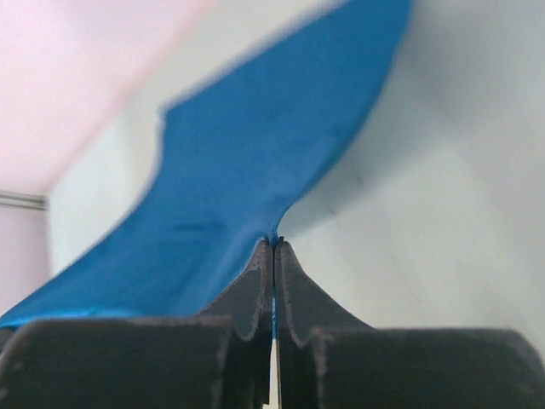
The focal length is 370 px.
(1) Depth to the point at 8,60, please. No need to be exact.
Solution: 25 in.
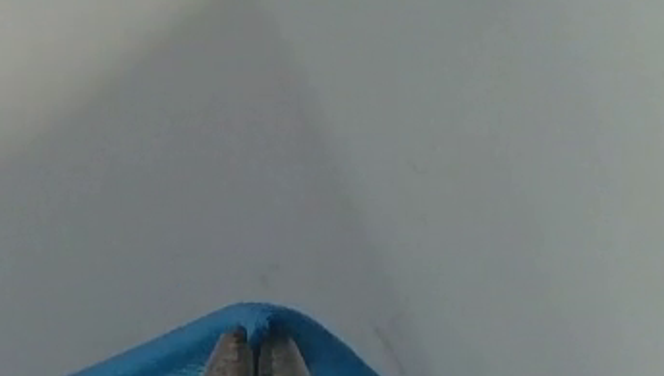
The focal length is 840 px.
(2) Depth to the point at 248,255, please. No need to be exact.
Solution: 16 in.
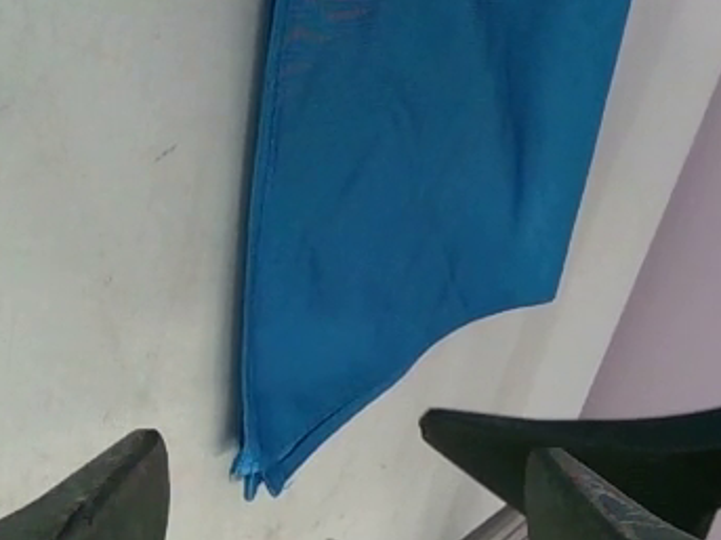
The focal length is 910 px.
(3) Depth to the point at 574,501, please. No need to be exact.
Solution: 4 in.
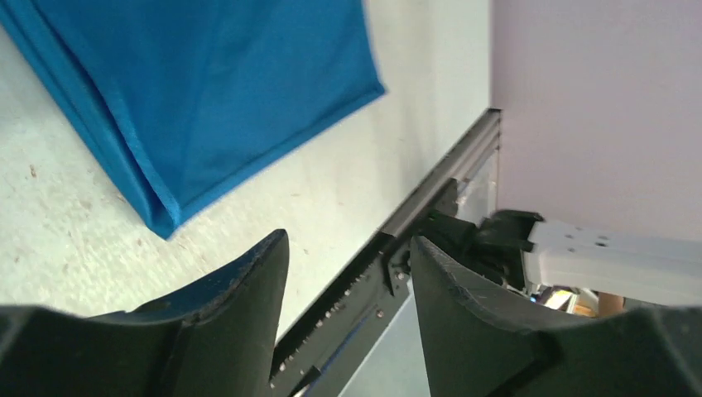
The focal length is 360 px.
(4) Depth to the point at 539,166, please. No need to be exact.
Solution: 27 in.
